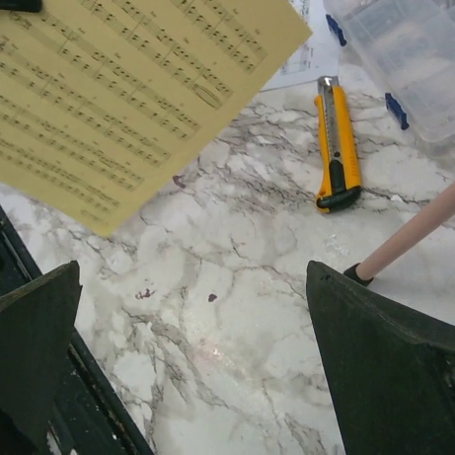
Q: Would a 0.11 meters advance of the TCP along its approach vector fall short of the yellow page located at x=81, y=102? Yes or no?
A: Yes.
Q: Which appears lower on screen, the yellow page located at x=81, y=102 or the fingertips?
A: The fingertips.
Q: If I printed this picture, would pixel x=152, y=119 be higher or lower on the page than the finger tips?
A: Higher.
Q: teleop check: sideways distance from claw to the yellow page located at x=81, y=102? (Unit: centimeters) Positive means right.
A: -9.3
